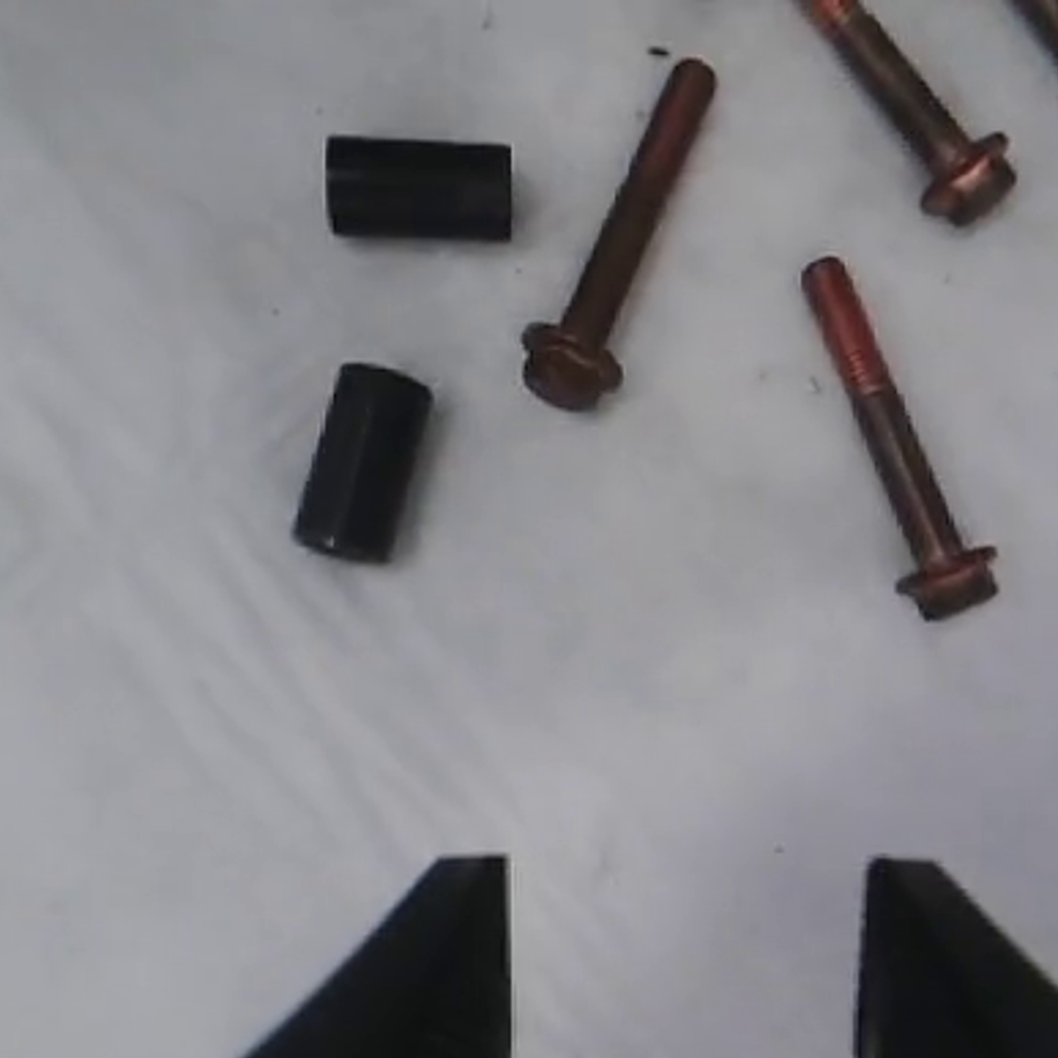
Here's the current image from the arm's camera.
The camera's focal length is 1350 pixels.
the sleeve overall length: 0.03 metres
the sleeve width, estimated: 0.02 metres
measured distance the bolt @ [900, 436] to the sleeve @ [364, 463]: 0.10 metres
